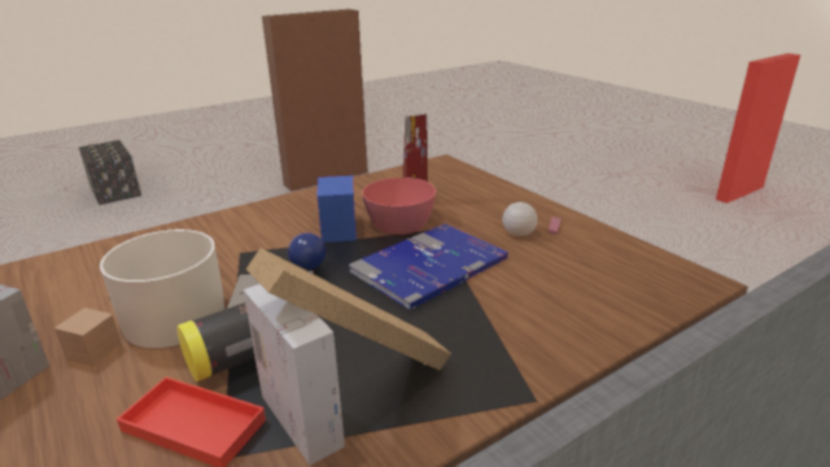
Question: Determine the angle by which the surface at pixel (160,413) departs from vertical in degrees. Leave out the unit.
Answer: 90

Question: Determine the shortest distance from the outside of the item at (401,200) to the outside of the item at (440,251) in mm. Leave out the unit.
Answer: 22

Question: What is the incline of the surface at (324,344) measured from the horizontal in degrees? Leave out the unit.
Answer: 89

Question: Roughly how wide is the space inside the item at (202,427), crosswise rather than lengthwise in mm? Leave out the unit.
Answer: 64

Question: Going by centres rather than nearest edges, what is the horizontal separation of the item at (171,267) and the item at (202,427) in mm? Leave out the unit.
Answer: 215

